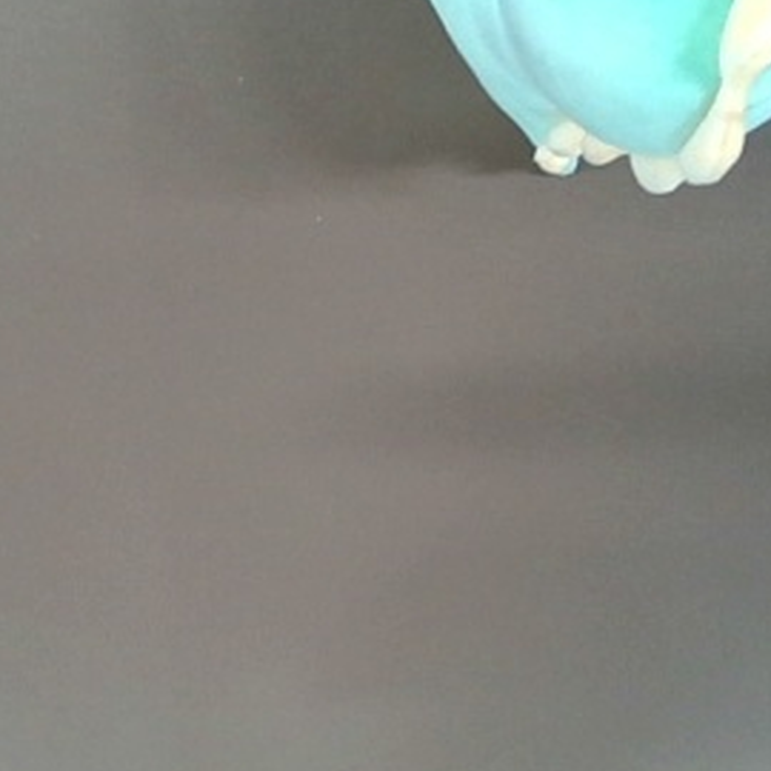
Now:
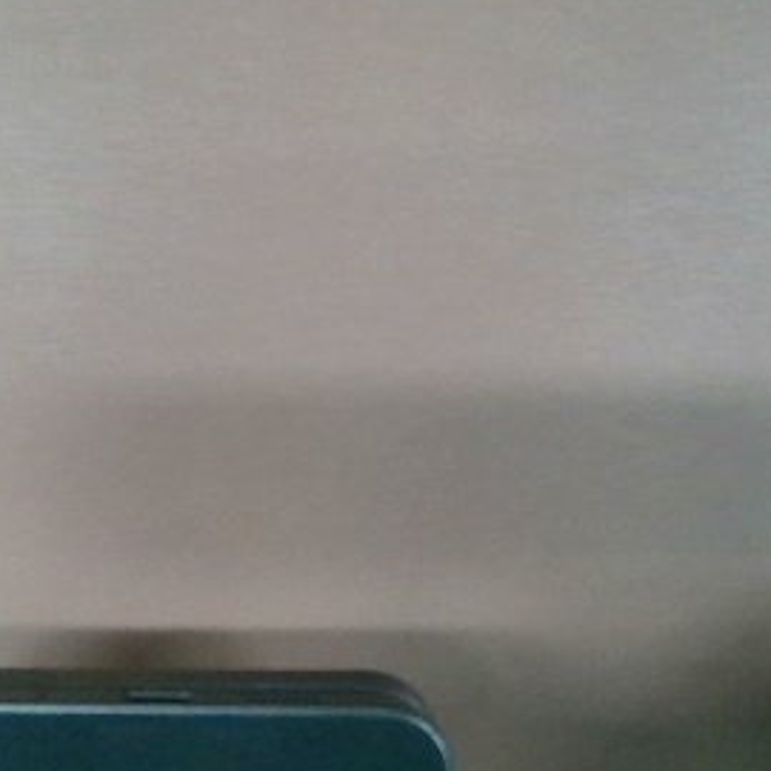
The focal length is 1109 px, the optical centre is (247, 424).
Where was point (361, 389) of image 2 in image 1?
out of view
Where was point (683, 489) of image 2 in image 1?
out of view
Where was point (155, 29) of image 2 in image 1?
out of view
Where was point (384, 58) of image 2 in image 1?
out of view
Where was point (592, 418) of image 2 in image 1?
out of view
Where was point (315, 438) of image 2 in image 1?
out of view
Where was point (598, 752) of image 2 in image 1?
out of view
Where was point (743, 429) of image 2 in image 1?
out of view
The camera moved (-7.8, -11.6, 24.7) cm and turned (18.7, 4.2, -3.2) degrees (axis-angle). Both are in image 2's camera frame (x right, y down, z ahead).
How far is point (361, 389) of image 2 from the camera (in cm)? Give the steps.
Match in image 1: out of view, so can't triangulate
Depth by eye ≈ 18.4 cm
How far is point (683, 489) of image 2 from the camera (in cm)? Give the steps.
Match in image 1: out of view, so can't triangulate
Depth by eye ≈ 18.7 cm
